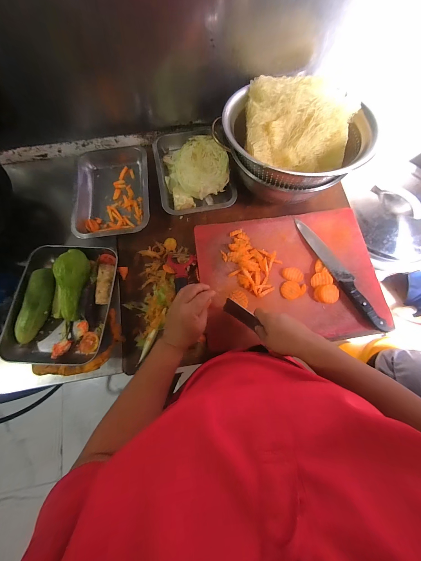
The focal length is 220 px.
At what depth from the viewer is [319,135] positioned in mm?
470

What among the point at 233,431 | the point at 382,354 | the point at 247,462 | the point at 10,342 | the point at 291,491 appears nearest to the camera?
the point at 291,491

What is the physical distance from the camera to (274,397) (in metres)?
0.241

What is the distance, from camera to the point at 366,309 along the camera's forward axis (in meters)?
0.478

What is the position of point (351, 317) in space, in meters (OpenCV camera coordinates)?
(0.310, 0.081, 0.490)

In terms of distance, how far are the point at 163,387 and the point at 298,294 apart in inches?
13.43

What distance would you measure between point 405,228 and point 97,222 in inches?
39.20

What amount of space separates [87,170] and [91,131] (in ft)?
0.514

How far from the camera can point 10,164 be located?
669 mm

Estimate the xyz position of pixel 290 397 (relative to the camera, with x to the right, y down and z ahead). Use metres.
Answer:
(0.084, 0.124, 0.235)

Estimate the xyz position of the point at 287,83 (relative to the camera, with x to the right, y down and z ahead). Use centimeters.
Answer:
(16.6, -42.2, 47.8)

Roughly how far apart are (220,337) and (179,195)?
1.181 ft

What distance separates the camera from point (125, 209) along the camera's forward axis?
0.584 meters

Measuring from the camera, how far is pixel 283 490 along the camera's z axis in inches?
6.50

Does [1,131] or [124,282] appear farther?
[1,131]

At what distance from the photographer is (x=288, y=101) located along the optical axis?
1.528 ft

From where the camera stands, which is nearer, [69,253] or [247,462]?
[247,462]

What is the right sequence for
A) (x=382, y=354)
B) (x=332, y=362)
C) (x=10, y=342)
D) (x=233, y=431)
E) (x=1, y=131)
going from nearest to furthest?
(x=233, y=431) → (x=332, y=362) → (x=10, y=342) → (x=1, y=131) → (x=382, y=354)

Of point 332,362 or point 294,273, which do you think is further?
point 294,273

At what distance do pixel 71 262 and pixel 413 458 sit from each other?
577 mm

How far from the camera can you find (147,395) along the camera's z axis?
347 millimetres

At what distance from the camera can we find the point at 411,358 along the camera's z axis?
83.3 centimetres

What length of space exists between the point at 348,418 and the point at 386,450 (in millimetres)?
30
